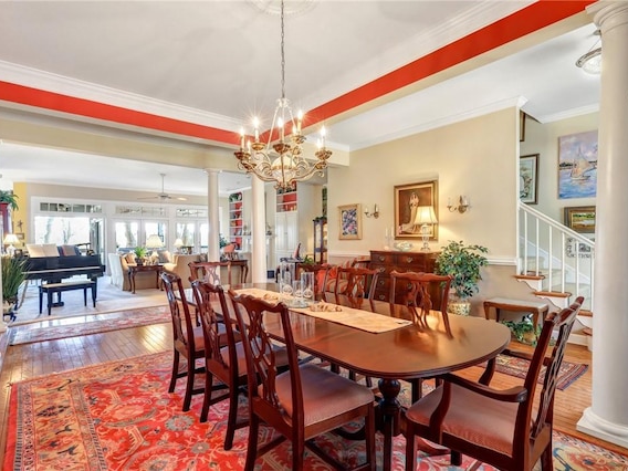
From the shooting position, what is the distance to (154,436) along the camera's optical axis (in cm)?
212

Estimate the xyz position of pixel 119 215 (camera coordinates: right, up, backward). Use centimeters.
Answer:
(-642, 68, -1119)

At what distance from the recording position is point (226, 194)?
1291cm

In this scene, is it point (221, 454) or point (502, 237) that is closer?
point (221, 454)

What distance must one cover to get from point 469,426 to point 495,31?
253 cm

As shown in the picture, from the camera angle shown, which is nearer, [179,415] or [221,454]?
[221,454]

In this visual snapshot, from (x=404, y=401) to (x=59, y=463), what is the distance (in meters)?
2.19

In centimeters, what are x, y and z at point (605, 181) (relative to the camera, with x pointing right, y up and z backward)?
(172, 32, -208)

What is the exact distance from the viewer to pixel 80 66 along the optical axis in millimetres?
3128

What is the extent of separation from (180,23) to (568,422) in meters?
3.87

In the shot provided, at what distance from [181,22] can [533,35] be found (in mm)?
2458

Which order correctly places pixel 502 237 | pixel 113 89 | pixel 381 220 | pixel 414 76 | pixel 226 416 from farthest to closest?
1. pixel 381 220
2. pixel 502 237
3. pixel 113 89
4. pixel 414 76
5. pixel 226 416

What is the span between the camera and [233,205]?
12.3 m

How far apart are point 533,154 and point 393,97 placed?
9.74 ft

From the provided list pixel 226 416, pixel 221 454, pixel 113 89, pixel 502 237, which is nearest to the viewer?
pixel 221 454

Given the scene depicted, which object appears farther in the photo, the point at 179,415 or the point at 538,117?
the point at 538,117

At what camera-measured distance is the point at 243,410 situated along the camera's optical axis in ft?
8.06

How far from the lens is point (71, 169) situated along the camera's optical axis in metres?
8.15

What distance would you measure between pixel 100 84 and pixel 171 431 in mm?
3376

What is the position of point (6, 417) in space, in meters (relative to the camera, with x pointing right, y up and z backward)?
(-2.13, -1.26, -2.32)

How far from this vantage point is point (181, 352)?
260 cm

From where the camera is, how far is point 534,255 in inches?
193

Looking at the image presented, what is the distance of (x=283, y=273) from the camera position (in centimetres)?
272
